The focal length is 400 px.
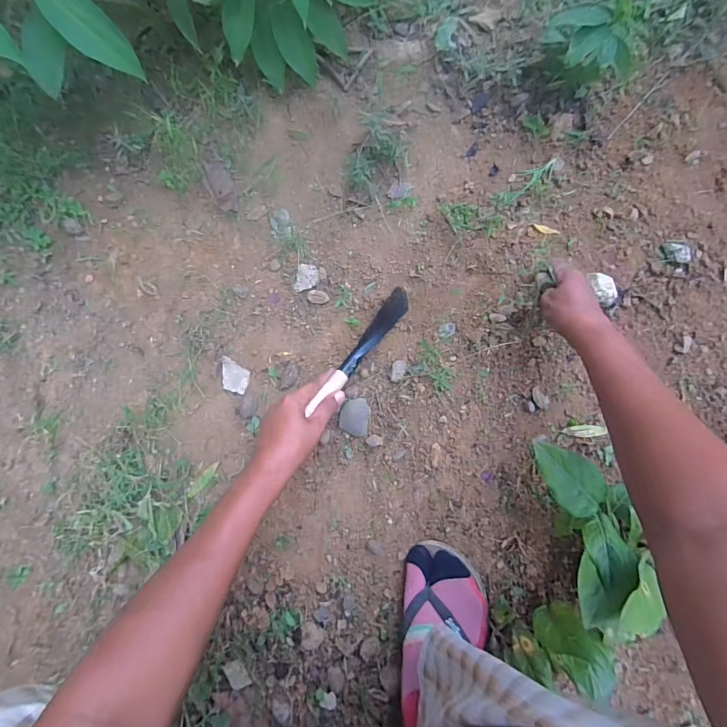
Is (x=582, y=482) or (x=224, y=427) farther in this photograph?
(x=224, y=427)

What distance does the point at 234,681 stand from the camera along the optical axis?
52.8cm

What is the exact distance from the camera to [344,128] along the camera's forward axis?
26.05 inches

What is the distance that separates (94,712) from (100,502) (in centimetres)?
38.1

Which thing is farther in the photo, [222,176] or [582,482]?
[222,176]

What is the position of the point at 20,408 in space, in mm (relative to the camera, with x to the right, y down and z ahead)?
(-556, 72, 613)

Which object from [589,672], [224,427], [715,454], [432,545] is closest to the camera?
[715,454]

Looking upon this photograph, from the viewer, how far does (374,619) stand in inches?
21.36

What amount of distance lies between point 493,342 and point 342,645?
0.47 meters

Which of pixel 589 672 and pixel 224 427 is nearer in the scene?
pixel 589 672

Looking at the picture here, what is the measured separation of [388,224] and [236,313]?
0.924 ft

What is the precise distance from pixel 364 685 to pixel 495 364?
46.8cm

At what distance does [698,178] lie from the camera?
0.62 meters

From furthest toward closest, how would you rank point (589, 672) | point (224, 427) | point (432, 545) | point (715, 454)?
point (224, 427), point (432, 545), point (589, 672), point (715, 454)

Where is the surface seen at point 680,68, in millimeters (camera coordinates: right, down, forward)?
(492, -460, 642)

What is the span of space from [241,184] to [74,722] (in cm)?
65.9

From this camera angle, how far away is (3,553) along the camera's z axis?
585 mm

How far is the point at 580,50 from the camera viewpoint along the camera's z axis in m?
0.53

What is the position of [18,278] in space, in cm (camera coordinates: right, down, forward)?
(-58.5, -14.4, 64.0)

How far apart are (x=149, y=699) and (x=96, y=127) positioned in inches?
31.99

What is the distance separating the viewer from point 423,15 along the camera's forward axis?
0.67 meters

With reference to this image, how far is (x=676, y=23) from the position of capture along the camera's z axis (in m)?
0.64

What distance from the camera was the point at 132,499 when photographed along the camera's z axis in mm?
558
